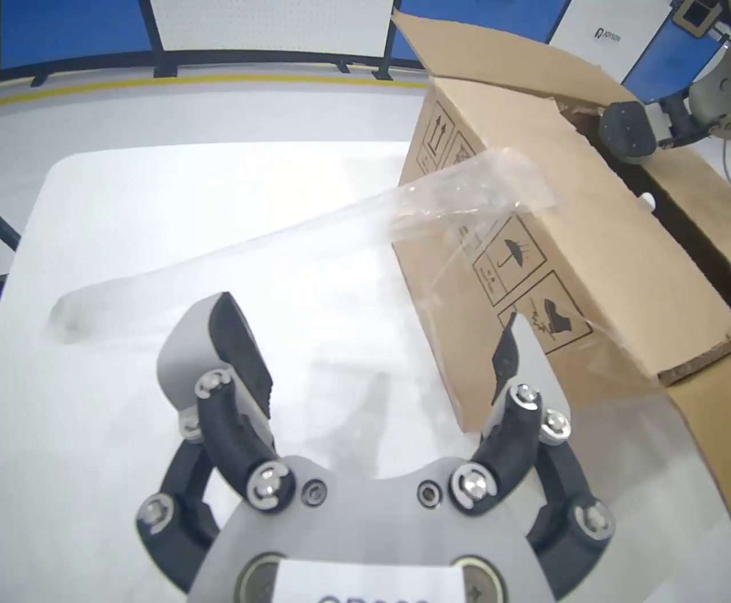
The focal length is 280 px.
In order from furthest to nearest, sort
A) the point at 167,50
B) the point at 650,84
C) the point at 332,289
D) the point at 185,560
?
1. the point at 650,84
2. the point at 167,50
3. the point at 332,289
4. the point at 185,560

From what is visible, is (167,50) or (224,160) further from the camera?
(167,50)

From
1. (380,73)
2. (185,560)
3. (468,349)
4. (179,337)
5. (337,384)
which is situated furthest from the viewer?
(380,73)

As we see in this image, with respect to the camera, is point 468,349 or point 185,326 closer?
point 185,326

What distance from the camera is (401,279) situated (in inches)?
11.63

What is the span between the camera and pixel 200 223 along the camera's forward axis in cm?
29.0

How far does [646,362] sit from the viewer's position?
0.320ft

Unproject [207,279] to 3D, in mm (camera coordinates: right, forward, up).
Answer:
(-155, 251, 21)

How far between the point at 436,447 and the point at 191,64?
8.272 feet

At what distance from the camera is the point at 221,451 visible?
0.065 metres

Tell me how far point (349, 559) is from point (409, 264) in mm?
245

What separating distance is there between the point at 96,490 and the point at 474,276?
29.6 centimetres

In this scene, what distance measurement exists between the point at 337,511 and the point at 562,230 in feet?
0.483

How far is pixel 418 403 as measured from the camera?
0.770ft

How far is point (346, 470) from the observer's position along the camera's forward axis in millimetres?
201

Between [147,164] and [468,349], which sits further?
[147,164]

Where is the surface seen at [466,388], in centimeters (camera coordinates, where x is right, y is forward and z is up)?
(7.3, 21.2, -6.8)

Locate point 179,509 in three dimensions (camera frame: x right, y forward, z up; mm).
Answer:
(-47, 62, -51)

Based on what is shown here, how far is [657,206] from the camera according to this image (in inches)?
8.59

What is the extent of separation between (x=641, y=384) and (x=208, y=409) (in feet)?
0.493

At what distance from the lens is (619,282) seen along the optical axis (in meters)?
0.119

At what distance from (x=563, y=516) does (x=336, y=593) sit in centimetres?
5.6

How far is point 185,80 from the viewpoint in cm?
159.4
